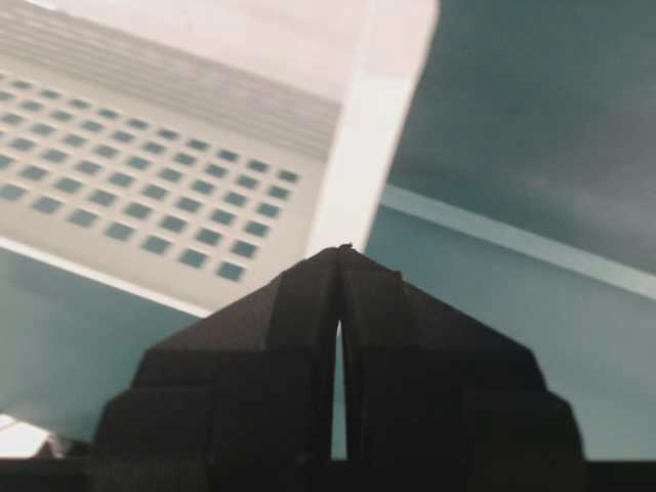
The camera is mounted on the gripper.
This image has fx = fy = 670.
depth excess of the point at <175, 326> over the point at <531, 113>: 112 millimeters
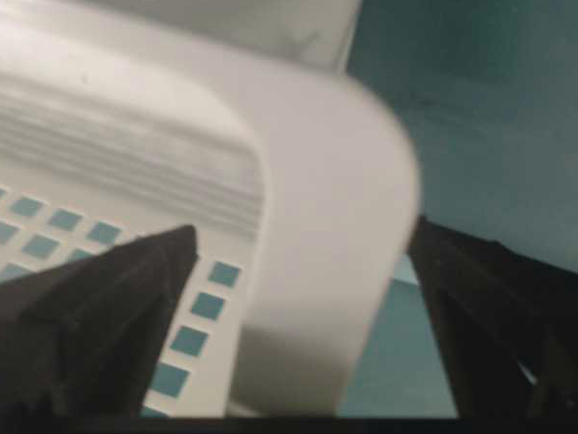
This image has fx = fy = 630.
depth excess of the point at <452, 168> over the point at <496, 285>: 103 millimeters
